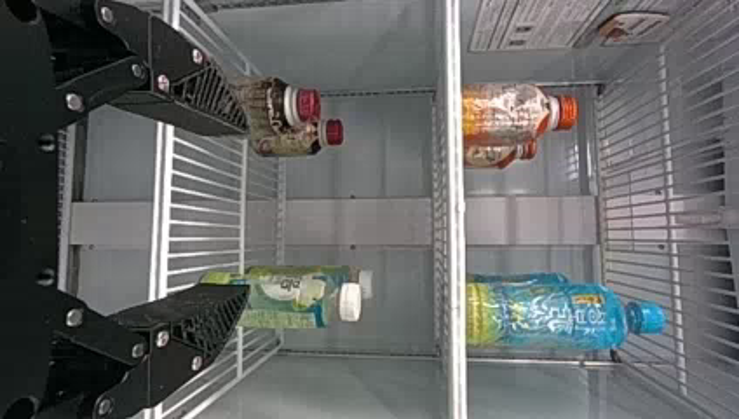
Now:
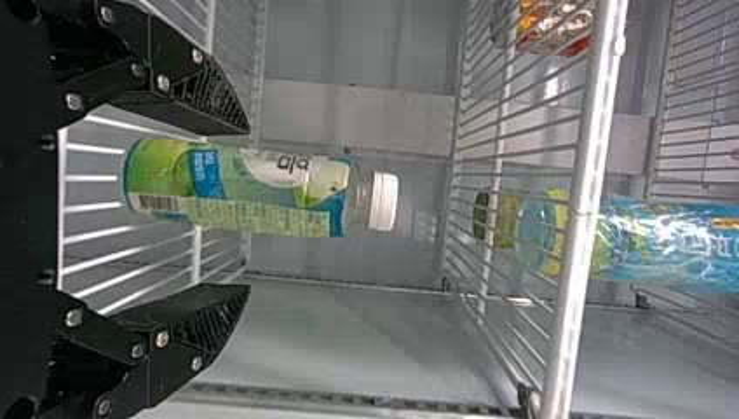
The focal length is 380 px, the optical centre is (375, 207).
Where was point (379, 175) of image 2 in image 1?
[345, 284]
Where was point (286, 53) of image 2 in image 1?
[302, 179]
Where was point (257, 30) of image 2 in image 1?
[279, 168]
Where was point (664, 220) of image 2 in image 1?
[539, 300]
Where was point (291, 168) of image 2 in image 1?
[289, 287]
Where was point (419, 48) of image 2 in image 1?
[399, 164]
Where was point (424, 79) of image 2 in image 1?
[406, 186]
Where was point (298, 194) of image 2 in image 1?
[294, 304]
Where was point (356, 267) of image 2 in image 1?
[367, 341]
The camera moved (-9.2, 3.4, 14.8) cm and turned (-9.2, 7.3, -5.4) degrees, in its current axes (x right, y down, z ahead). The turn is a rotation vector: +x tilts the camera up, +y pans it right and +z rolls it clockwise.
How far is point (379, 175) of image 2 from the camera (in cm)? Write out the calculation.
Same point in image 1: (345, 284)
Lens distortion: small
Corrected for the turn = (345, 284) rotated by (9.2, -7.3, 5.4) degrees = (292, 217)
Disparity in x = 292 − 379 = -87 px
Pixels from centre = 292 − 375 = -83 px
Depth = (focal length × move right − pixels from centre × move ahead) ÷ disparity = (380 × (-9.2) − (-83) × 14.8) ÷ (-87) = (-3496 − (-1228.4)) ÷ (-87) = -2267.6 ÷ (-87) = 26.1 cm
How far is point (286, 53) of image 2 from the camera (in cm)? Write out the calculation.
Same point in image 1: (302, 179)
Lens distortion: small
Corrected for the turn = (302, 179) rotated by (9.2, -7.3, 5.4) degrees = (254, 105)
Disparity in y = 105 − 53 = 52 px
Pixels from centre = 105 − 207 = -102 px
Depth = (focal length × move down − pixels from centre × move ahead) ÷ disparity = (380 × 3.4 − (-102) × 14.8) ÷ 52 = (1292 − (-1509.6)) ÷ 52 = 2801.6 ÷ 52 = 53.9 cm
